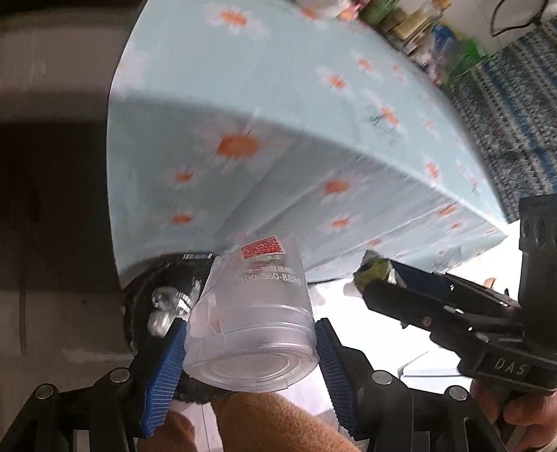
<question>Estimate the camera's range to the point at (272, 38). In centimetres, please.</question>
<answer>19.1 centimetres</answer>
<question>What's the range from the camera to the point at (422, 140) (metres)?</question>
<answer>0.284 metres</answer>
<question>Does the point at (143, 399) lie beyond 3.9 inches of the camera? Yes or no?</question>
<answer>No</answer>
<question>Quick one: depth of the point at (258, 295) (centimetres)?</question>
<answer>10.1 centimetres</answer>
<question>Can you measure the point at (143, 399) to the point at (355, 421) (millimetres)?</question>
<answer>60 millimetres</answer>
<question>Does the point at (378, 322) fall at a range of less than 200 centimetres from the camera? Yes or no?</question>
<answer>Yes</answer>
